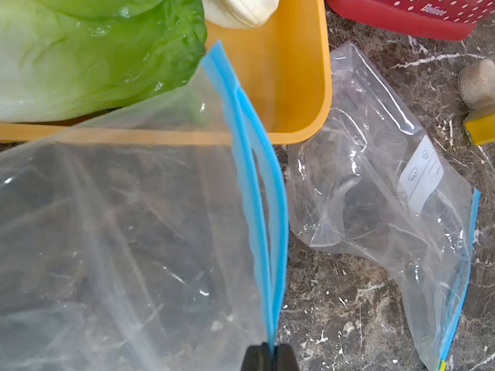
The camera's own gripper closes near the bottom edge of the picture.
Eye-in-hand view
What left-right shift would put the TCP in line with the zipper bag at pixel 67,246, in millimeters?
The lateral move that lines the hand up with the zipper bag at pixel 67,246 is 141 millimeters left.
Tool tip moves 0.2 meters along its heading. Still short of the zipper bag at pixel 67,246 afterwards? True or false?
False.
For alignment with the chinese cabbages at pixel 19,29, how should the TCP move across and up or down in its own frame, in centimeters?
The sideways and vertical offset from the gripper's axis to the chinese cabbages at pixel 19,29 is 11.9 centimeters left and 8.4 centimeters up.
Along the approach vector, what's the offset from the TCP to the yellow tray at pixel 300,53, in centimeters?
The remaining forward travel before the fingers are even with the yellow tray at pixel 300,53 is 24.8 centimeters.
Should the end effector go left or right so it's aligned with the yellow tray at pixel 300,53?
Horizontally, the yellow tray at pixel 300,53 is offset from the gripper to the right.
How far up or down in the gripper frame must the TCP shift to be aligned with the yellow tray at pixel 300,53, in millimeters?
The gripper's vertical error to the yellow tray at pixel 300,53, expressed in its own frame, is 61 millimeters up.
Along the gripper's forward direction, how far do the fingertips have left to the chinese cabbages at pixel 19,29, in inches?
Moving straight along its axis, the tool tip reaches the level of the chinese cabbages at pixel 19,29 after 4.0 inches.
